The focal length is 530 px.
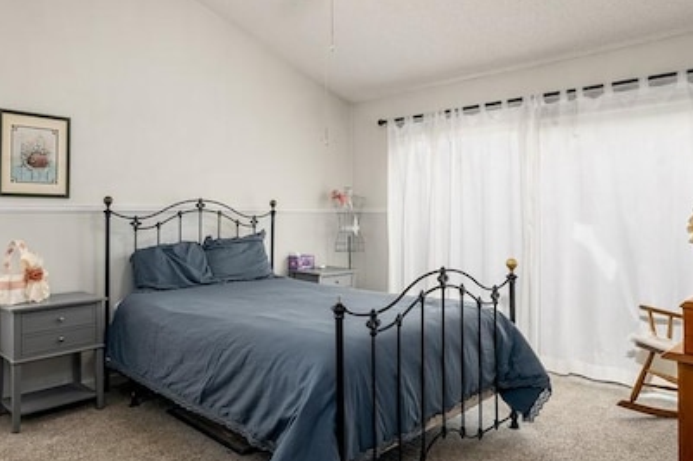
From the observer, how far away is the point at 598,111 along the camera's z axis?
4.20 metres

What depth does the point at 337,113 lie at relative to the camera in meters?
5.59

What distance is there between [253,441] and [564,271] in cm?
295

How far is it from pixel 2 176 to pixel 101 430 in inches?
66.6

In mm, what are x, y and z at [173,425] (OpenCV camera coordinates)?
(-1035, 1162, 3052)

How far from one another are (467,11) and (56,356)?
3.63 meters

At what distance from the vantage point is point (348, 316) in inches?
106

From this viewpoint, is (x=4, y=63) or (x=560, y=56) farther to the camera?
(x=560, y=56)

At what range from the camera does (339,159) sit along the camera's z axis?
5.63m

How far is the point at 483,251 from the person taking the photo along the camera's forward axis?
471 cm

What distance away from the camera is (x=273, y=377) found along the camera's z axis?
226 centimetres

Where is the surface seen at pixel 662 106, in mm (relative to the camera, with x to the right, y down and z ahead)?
(2131, -860, 3977)

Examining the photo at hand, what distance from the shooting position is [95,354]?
126 inches

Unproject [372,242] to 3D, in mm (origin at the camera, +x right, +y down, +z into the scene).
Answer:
(237, 123, 5582)

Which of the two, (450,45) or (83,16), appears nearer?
(83,16)

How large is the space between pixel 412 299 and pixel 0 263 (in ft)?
8.42

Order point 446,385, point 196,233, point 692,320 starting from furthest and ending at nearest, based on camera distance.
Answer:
point 196,233 > point 446,385 > point 692,320

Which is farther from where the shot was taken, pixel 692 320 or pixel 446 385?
pixel 446 385

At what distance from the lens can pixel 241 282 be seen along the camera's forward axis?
159 inches

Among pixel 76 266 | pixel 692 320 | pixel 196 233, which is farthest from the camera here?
pixel 196 233

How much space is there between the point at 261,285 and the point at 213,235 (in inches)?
30.9

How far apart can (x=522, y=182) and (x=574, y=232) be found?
551 millimetres

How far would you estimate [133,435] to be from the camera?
2.88m
